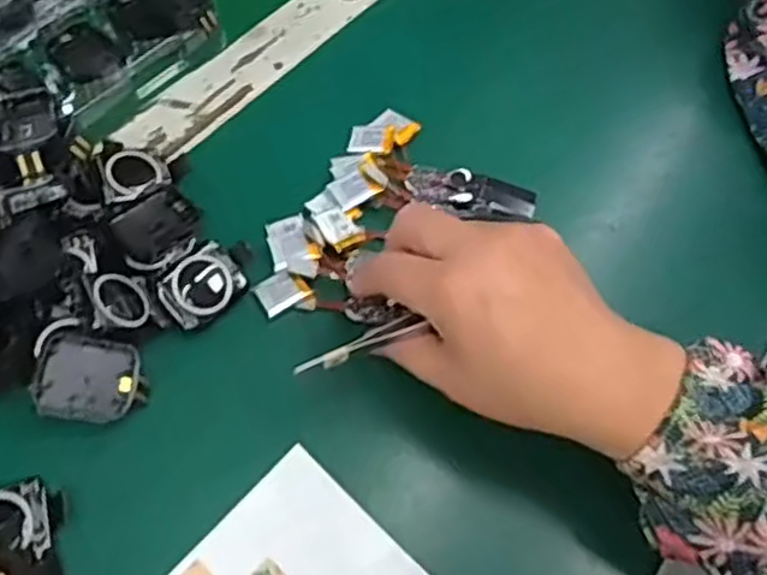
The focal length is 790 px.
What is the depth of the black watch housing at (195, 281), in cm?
38.4
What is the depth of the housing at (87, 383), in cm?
34.3
